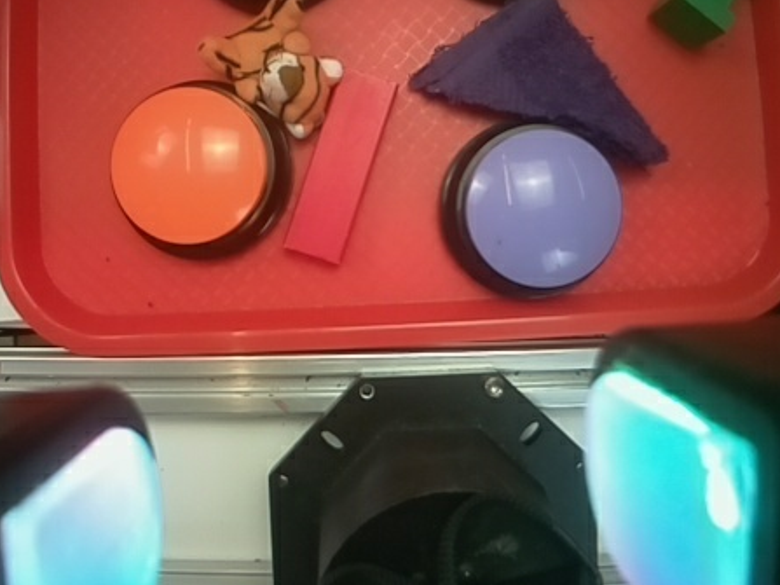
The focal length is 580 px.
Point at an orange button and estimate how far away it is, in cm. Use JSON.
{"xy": [191, 166], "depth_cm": 25.1}
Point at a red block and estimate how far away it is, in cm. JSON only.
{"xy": [339, 170], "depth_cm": 27.0}
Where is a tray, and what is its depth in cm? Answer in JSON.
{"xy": [41, 245], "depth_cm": 28.0}
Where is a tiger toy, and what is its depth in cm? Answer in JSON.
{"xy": [273, 65], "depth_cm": 25.2}
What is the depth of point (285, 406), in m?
0.275
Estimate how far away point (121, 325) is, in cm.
27.3
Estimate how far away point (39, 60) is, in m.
0.284
